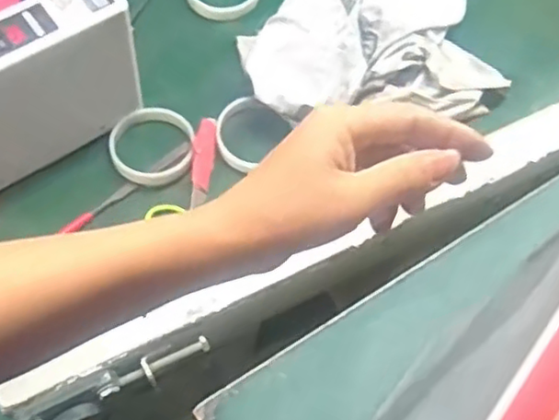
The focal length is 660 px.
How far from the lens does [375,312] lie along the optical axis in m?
0.612

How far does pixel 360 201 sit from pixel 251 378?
1.077 ft

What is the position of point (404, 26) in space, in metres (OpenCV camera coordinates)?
(0.121, -0.179, 0.671)

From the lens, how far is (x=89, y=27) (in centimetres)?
54.0

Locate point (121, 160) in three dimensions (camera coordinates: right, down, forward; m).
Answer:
(-0.158, -0.048, 0.644)

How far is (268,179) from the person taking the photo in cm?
28.2

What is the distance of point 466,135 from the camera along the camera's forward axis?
11.79 inches

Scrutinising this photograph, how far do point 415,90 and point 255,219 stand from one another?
0.435 metres

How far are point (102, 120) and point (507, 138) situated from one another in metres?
0.406

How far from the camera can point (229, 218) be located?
0.279 meters

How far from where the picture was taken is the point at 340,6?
0.662 m

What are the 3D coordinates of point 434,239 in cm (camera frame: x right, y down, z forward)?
(14.6, 2.9, 64.5)

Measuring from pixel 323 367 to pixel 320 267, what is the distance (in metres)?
0.091

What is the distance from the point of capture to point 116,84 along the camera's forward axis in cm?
61.1

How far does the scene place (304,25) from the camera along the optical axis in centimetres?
66.5

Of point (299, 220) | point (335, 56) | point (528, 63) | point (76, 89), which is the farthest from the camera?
point (528, 63)

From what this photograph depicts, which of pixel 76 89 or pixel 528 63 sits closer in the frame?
pixel 76 89

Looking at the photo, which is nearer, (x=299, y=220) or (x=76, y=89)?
(x=299, y=220)

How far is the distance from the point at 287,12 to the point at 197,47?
0.334 feet

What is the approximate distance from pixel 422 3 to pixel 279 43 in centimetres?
15.6

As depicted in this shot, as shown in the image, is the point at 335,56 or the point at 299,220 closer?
the point at 299,220

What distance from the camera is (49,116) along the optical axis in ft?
1.929

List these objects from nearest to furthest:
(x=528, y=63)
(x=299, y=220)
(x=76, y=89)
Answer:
(x=299, y=220), (x=76, y=89), (x=528, y=63)
